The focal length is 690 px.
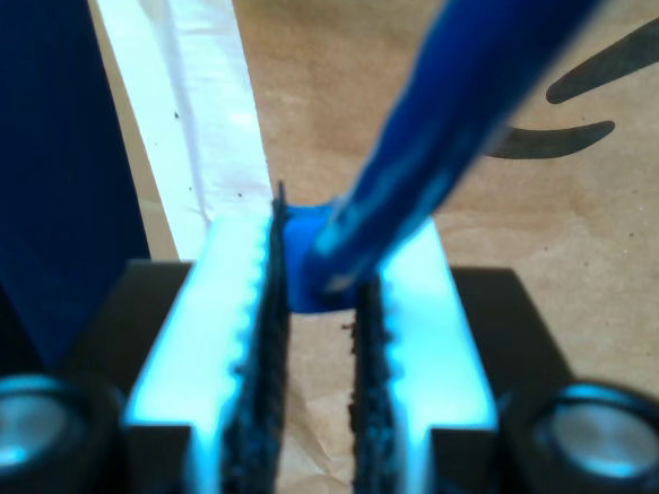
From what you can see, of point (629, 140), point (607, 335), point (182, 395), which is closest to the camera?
point (182, 395)

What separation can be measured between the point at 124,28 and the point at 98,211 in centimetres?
12.6

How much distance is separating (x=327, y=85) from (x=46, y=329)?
0.823 ft

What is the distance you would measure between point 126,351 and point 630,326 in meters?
0.264

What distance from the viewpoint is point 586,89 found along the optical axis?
0.233 metres

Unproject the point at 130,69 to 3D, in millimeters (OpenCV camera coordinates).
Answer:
(-72, -64, 250)

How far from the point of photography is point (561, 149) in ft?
0.813

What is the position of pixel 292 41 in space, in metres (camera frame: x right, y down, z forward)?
(-0.013, -0.070, 0.233)

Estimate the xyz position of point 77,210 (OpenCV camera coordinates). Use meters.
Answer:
(-0.125, -0.018, 0.345)

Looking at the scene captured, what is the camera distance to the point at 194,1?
0.230 meters

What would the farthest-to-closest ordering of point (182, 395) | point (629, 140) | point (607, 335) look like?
point (607, 335)
point (629, 140)
point (182, 395)

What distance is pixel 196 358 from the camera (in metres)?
0.076

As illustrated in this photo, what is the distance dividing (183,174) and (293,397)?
0.393ft

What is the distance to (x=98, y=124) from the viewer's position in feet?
1.025

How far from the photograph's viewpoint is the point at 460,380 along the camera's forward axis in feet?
0.236

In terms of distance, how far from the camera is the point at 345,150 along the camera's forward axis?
0.257m

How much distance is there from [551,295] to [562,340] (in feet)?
0.087

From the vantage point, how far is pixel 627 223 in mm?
265

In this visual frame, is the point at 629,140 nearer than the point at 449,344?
No

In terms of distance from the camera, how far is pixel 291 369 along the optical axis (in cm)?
31.8

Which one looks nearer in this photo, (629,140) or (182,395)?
(182,395)

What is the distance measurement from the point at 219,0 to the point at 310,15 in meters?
0.030

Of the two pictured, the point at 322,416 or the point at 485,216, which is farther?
the point at 322,416
